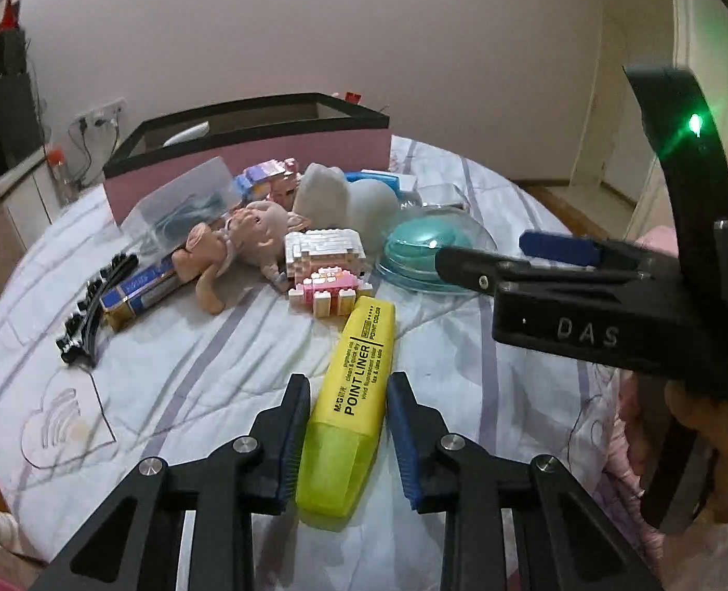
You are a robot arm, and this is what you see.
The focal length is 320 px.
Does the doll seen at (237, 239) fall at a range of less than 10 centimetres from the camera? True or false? False.
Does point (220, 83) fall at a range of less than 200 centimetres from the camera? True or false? True.
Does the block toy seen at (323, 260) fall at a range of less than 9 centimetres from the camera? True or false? False.
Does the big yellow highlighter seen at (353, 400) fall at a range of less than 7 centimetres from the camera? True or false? False.
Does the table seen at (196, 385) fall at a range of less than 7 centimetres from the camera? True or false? False.
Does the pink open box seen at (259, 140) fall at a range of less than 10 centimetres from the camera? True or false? False.
